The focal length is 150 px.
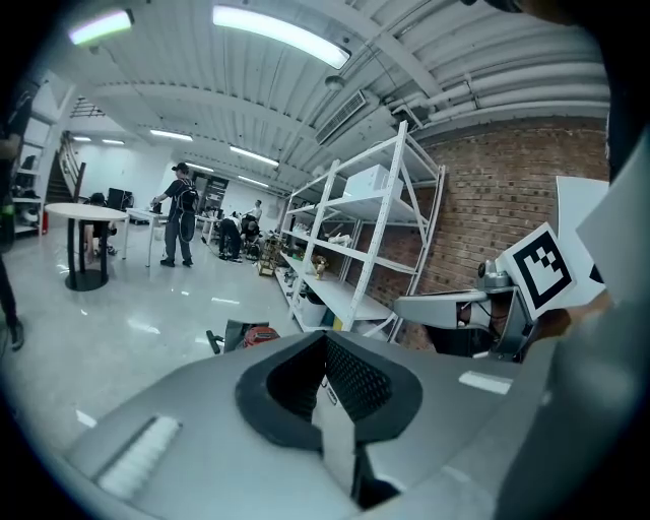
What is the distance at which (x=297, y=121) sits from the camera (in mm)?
2036

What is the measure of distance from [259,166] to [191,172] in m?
2.986

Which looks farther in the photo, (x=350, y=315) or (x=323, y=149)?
(x=323, y=149)

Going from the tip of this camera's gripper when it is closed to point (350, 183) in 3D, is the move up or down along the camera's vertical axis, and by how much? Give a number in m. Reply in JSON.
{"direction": "up", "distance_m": 0.737}

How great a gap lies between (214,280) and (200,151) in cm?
463.0

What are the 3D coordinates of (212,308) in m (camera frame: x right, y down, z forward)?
(-1.200, 0.549, 1.405)

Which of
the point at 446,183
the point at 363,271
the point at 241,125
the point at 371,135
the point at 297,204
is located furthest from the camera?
the point at 297,204

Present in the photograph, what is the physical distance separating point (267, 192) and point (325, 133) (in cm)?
391.2

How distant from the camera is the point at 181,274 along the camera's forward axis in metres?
1.737

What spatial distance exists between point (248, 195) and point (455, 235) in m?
5.896

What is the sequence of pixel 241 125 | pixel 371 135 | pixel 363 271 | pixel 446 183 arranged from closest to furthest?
pixel 363 271 → pixel 446 183 → pixel 371 135 → pixel 241 125

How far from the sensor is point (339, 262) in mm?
2188

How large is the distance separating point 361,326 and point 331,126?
258.0 cm

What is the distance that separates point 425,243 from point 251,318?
1817 mm

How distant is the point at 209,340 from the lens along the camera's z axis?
972 mm

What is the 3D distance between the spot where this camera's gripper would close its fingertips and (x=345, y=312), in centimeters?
97.3

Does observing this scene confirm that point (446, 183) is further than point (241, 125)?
No

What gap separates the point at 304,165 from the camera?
379.6 cm

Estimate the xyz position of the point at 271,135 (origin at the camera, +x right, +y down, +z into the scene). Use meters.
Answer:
(-1.089, -2.554, 2.620)

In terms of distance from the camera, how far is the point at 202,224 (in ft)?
14.268

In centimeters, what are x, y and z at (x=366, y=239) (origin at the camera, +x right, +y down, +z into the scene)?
(52.1, -22.8, 184.7)

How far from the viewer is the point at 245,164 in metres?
4.303

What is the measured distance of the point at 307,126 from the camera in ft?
6.943

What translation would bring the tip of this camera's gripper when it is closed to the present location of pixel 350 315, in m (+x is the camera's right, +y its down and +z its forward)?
(0.156, 0.298, 0.781)

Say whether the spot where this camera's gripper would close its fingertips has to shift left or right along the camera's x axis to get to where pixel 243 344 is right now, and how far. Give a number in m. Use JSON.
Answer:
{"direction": "left", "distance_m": 0.432}

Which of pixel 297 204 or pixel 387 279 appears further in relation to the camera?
pixel 297 204

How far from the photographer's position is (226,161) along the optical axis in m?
4.269
